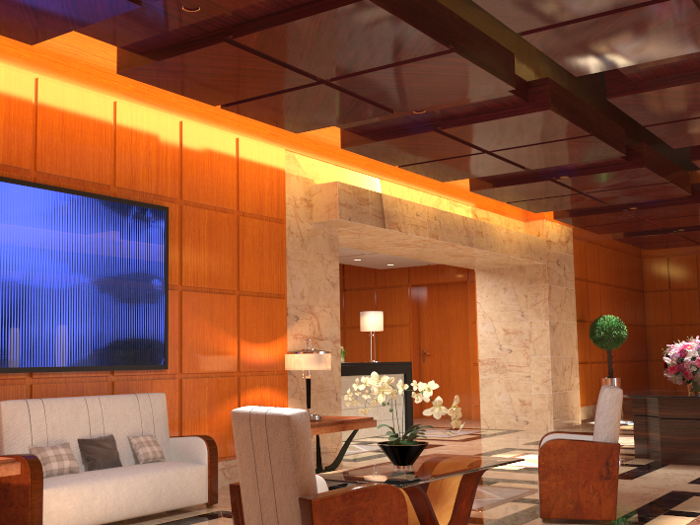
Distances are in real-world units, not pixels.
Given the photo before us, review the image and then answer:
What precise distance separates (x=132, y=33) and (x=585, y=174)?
20.2ft

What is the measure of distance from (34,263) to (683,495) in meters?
5.65

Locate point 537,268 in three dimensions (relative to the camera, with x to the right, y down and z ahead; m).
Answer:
(3.16, 0.11, 14.81)

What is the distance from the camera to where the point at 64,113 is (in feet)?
23.0

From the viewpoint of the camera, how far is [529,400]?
578 inches

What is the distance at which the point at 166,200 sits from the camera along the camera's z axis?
7.92 metres

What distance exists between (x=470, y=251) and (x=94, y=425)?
7307mm

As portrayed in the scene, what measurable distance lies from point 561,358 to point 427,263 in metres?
2.97

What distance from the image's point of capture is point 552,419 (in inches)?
569

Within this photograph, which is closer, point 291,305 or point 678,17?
point 678,17

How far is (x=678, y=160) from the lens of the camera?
13.6 metres

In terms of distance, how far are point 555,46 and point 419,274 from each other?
11.7 meters

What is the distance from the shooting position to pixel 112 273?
7237mm

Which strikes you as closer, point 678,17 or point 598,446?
point 678,17

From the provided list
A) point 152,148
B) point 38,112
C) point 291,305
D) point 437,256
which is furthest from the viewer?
point 437,256

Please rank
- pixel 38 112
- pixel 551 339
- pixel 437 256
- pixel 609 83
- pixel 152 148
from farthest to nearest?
pixel 551 339, pixel 437 256, pixel 152 148, pixel 609 83, pixel 38 112

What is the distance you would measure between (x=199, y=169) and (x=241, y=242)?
874 mm

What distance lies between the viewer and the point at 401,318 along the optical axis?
17.7 meters

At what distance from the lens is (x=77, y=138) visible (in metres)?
7.10

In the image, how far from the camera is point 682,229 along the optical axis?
49.9 ft

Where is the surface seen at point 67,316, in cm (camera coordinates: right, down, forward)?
(-223, 42, 682)

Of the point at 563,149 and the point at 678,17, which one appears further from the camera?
the point at 563,149

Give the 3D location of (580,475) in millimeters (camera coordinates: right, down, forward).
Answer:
(1630, 1507, 6234)
